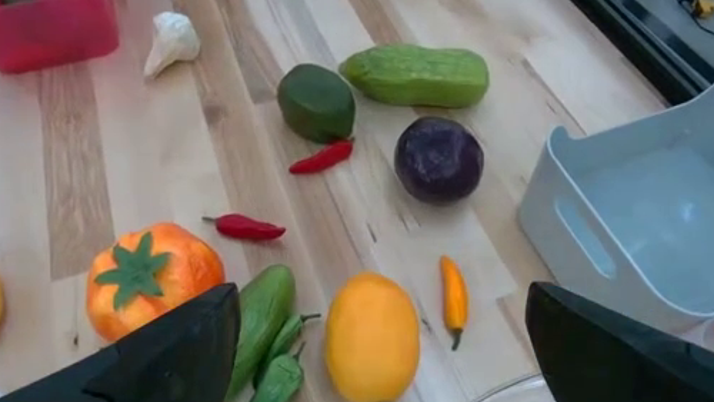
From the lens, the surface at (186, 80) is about 0.427 m away.
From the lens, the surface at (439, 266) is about 0.334 m away.
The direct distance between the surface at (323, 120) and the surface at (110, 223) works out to 0.179 m.
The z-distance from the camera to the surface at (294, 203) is 0.358 m.
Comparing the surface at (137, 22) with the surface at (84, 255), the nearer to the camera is the surface at (84, 255).
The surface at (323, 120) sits 0.366 m from the camera.
